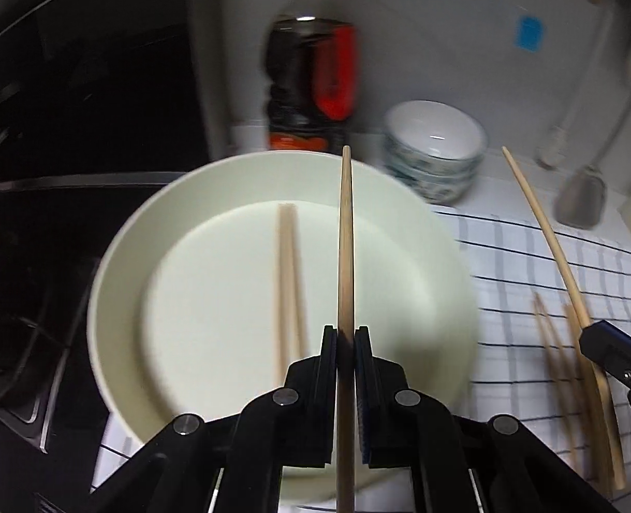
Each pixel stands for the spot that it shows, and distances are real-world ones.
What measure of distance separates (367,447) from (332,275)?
0.216 m

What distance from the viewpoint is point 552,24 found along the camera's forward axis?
0.741 feet

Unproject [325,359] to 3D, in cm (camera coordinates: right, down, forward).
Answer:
(0.3, 3.3, 9.7)

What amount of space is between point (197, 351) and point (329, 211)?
0.615 ft

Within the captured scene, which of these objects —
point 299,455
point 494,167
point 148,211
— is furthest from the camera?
point 494,167

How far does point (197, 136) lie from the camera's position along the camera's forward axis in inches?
13.60

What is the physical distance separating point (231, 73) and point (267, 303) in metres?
0.301

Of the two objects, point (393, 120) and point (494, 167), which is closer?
point (393, 120)

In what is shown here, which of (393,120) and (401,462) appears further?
(393,120)

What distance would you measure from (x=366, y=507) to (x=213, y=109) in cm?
43.1

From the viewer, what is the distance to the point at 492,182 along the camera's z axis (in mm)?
417

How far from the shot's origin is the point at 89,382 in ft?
0.760

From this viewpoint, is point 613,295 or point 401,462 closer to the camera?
point 401,462

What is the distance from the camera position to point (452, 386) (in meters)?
0.181

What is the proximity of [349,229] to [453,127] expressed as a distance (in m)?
0.264

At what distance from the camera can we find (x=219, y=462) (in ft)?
0.227

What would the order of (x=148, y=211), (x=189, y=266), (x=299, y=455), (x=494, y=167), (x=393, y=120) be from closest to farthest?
1. (x=299, y=455)
2. (x=148, y=211)
3. (x=189, y=266)
4. (x=393, y=120)
5. (x=494, y=167)

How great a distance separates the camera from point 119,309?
0.225 meters

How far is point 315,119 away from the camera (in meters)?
0.298

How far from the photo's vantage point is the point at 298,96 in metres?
0.284

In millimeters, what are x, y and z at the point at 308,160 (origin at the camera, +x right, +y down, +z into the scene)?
(-8, -93, 300)

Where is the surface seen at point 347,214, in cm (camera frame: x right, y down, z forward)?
(1.6, -2.1, 16.0)

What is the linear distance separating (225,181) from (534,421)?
38.0 cm
